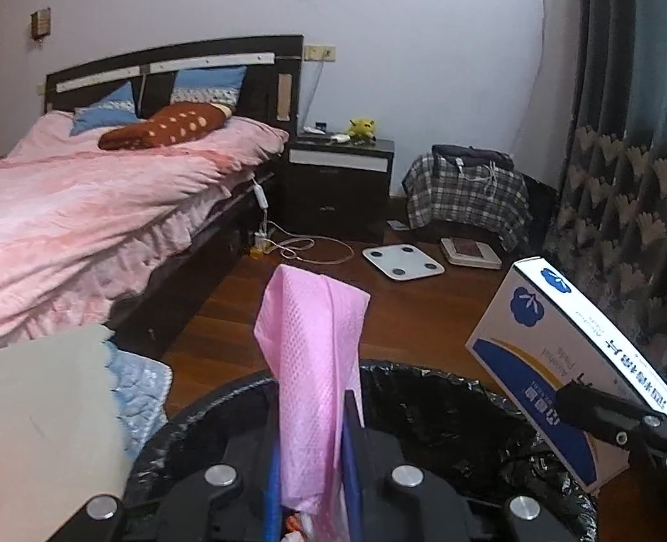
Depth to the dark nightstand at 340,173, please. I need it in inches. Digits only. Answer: 69.2
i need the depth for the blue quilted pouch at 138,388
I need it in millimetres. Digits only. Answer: 430
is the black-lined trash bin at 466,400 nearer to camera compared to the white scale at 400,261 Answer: Yes
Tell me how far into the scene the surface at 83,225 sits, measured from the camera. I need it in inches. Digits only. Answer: 28.8
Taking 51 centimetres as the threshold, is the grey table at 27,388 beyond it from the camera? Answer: No
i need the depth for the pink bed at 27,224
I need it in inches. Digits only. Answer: 24.9
